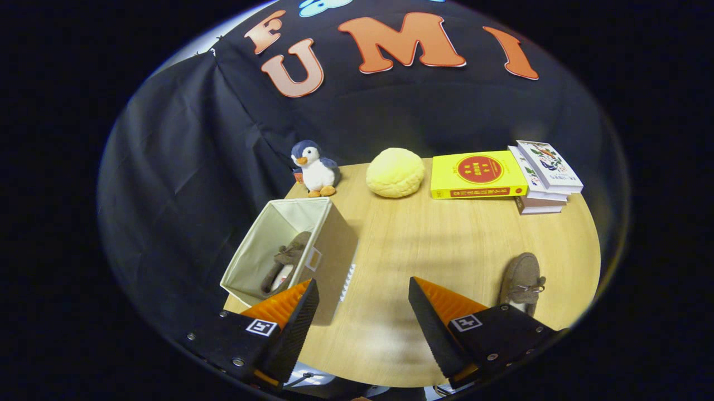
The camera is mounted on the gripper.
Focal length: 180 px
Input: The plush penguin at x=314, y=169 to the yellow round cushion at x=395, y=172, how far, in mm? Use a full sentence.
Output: In the real scene, the plush penguin at x=314, y=169 and the yellow round cushion at x=395, y=172 are separated by 279 mm, point to point.
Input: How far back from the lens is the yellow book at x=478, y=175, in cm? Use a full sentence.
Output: From the viewpoint of this photo, the yellow book at x=478, y=175 is 41.0 cm away.
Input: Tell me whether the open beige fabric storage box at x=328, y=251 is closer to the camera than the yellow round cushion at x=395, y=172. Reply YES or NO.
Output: YES
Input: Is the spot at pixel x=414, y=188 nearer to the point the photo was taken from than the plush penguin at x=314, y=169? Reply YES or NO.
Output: YES
